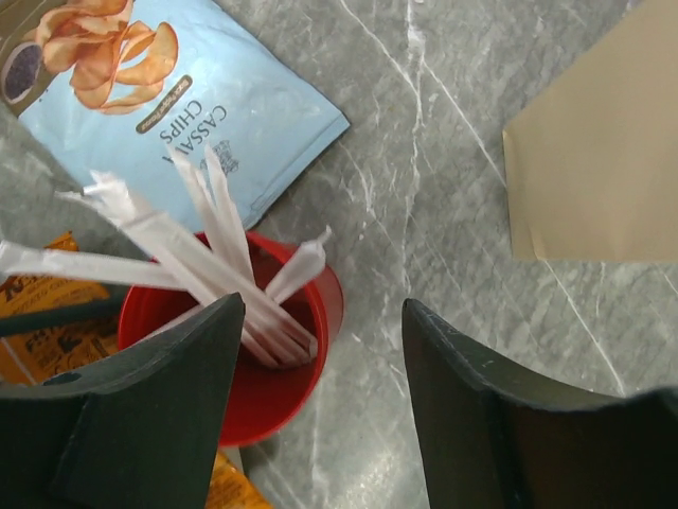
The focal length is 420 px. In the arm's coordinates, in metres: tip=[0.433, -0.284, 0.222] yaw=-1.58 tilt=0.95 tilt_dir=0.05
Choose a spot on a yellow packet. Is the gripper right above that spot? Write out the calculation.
Yellow packet: pixel (40, 354)
Spot straight below the gripper: (349, 294)
Offset right in the picture ≈ -0.220 m
Offset up in the picture ≈ -0.047 m
Picture right, in the arm's axes = (cos(yaw), sin(yaw)) = (cos(-1.58), sin(-1.58)) = (-0.009, -1.000)
Picture up, in the arm's axes = (-sin(yaw), cos(yaw)) = (1.000, -0.009)
Move = offset right * picture right + offset up * picture up = -0.220 * (-0.009, -1.000) + (-0.047) * (1.000, -0.009) = (-0.045, 0.220) m
Goal = tip + move = (0.433, -0.284) + (-0.045, 0.220) = (0.388, -0.064) m
Distance to move = sqrt((-0.045)^2 + 0.220^2) = 0.225 m
Lined up (within 0.02 m)? 0.225 >= 0.02, so no
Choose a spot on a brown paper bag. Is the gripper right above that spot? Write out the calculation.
Brown paper bag: pixel (591, 148)
Spot straight below the gripper: (349, 294)
Offset right in the picture ≈ 0.132 m
Offset up in the picture ≈ 0.080 m
Picture right, in the arm's axes = (cos(yaw), sin(yaw)) = (cos(-1.58), sin(-1.58)) = (-0.009, -1.000)
Picture up, in the arm's axes = (-sin(yaw), cos(yaw)) = (1.000, -0.009)
Move = offset right * picture right + offset up * picture up = 0.132 * (-0.009, -1.000) + 0.080 * (1.000, -0.009) = (0.079, -0.133) m
Goal = tip + move = (0.433, -0.284) + (0.079, -0.133) = (0.512, -0.417) m
Distance to move = sqrt(0.079^2 + (-0.133)^2) = 0.155 m
Lined up (within 0.02 m)? 0.155 >= 0.02, so no
